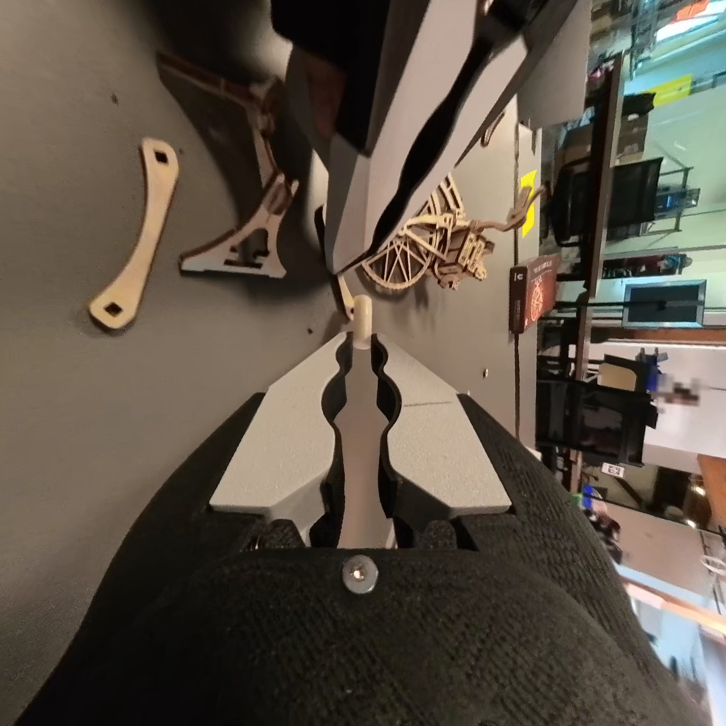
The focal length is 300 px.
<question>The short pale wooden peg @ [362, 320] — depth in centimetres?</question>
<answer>15.0cm.</answer>
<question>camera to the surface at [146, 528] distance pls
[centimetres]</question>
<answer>6.1cm.</answer>
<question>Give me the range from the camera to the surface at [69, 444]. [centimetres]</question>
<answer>8.3cm.</answer>
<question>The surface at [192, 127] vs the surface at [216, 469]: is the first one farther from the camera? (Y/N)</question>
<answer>Y.</answer>
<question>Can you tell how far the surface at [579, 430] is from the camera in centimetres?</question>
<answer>189.6cm.</answer>
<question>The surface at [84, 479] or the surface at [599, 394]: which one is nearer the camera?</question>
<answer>The surface at [84, 479].</answer>
